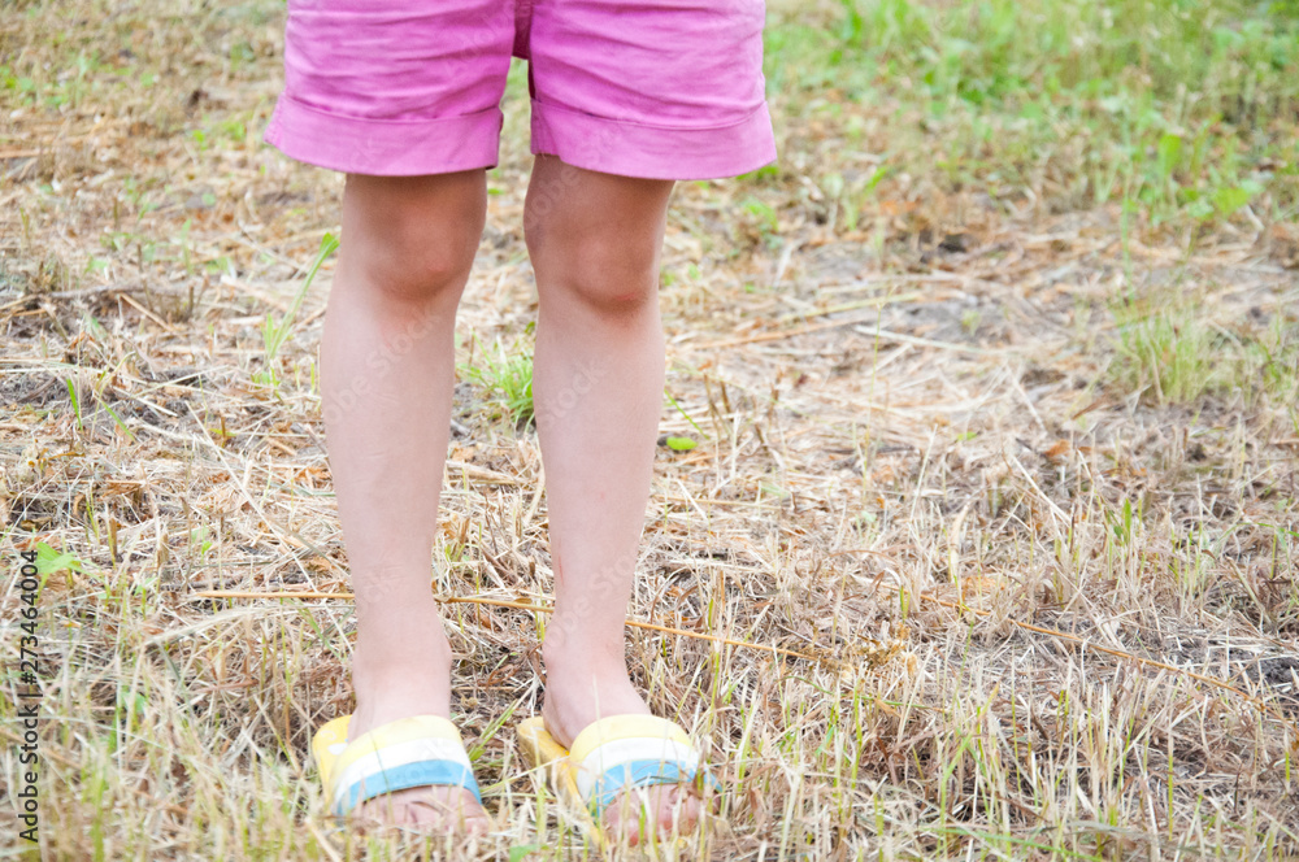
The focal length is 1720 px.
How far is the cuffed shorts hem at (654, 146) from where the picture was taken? Along the camera's viewing axis, the cuffed shorts hem at (654, 146) is 1.066 m out.
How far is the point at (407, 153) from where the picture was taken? Along the camera's viewing axis, the point at (407, 153) is 1.043 m out.
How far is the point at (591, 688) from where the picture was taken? Along the camera's viewing axis, the point at (591, 688) is 1.164 m out.
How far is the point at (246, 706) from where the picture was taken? Along the camera's viewing axis, the point at (246, 706) is 1.209 m out.
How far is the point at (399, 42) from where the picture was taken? Along the camera's viewing axis, the point at (399, 42) is 1.026 m out.
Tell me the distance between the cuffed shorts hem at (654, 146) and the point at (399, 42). Taking depth into account, the cuffed shorts hem at (654, 146) and the point at (399, 42) are 0.167 m apart.
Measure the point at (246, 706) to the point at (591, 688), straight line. distance from the point at (246, 706) to the point at (591, 688) is roughly 0.250 m
